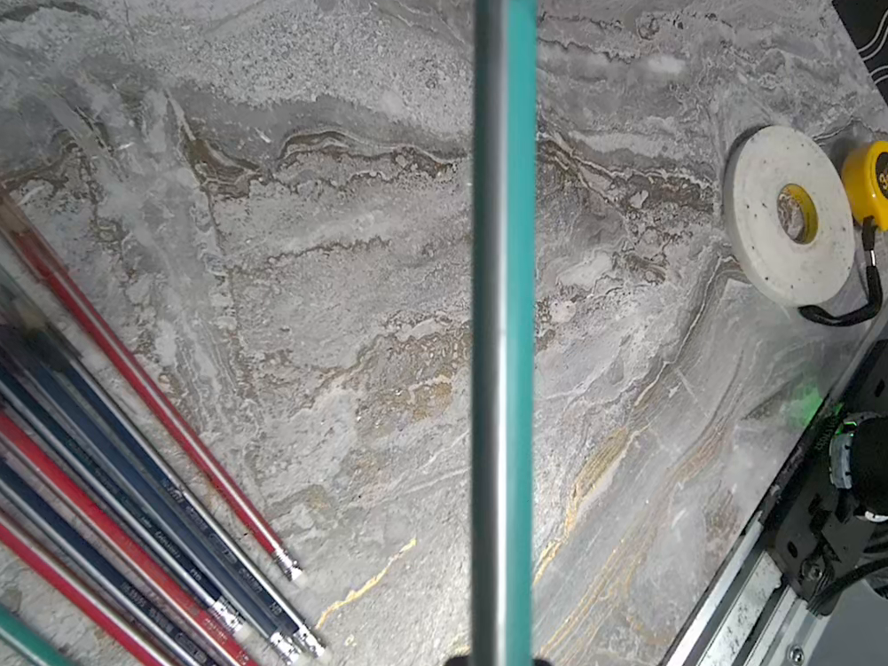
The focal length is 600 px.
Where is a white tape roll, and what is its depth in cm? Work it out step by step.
Location: (795, 262)
Endpoints: (756, 132), (820, 303)
Apparent size = √((820 − 756)² + (303 − 132)²) = 183 px
True size ≈ 12.0 cm
Distance = focal length × true size ÷ apparent size = 600 × 12.0 ÷ 183 = 39.3 cm
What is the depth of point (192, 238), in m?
0.26
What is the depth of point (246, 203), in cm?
26.6
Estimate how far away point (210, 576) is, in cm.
24.0
